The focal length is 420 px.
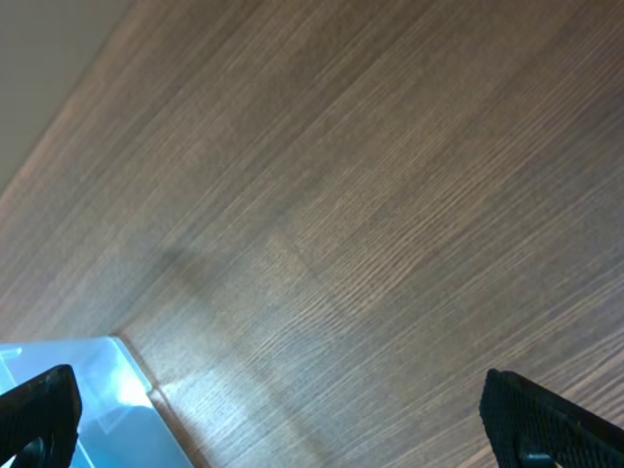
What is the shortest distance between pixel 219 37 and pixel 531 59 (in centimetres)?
26.6

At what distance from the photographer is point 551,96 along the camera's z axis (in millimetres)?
294

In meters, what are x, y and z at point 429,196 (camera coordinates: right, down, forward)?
(0.087, -0.027, 0.317)

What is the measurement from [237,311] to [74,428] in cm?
27.5

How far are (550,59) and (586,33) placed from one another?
26 millimetres

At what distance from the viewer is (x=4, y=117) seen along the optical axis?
437 mm

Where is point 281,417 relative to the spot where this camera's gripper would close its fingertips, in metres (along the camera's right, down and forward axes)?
(-0.020, 0.116, 0.249)

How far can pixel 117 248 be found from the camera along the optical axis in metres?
0.42

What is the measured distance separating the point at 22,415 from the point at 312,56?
0.34 meters

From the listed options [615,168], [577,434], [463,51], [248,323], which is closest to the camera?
[577,434]

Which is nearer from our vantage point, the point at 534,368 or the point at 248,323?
the point at 534,368

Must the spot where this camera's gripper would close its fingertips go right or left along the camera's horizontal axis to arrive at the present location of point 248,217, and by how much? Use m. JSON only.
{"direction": "left", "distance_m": 0.051}

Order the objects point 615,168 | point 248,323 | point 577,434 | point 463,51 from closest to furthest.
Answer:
point 577,434 → point 615,168 → point 463,51 → point 248,323

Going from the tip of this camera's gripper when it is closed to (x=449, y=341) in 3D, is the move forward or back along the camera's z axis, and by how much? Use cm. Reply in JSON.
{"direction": "forward", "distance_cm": 21.0}

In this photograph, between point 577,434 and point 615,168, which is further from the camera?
point 615,168

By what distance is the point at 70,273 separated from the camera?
436mm

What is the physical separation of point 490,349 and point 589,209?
112 mm

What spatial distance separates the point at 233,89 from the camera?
1.258 ft

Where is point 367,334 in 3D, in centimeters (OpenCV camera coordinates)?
(4.2, 7.7, 32.5)

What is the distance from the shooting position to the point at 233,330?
0.36m

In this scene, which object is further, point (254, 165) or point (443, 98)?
point (254, 165)

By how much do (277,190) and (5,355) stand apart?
238 millimetres

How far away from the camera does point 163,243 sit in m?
0.40

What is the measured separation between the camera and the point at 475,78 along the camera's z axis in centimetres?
31.2

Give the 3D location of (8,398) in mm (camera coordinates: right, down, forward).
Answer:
(-53, 29, 70)

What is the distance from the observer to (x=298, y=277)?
348 millimetres

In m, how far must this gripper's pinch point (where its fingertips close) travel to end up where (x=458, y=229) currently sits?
0.24
